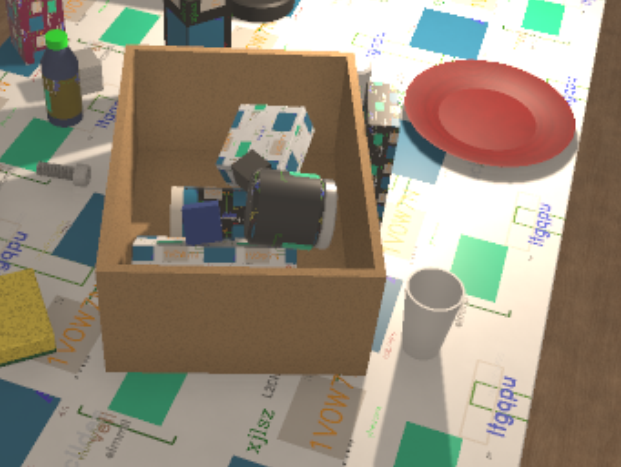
Depth reading at the jar seen at 290,210? Roughly is fine.
~1.1 metres
Depth reading at the bolt seen at 66,172? Roughly is fine.
~1.3 metres
Depth reading at the box seen at 266,137? Roughly is fine.
~1.2 metres
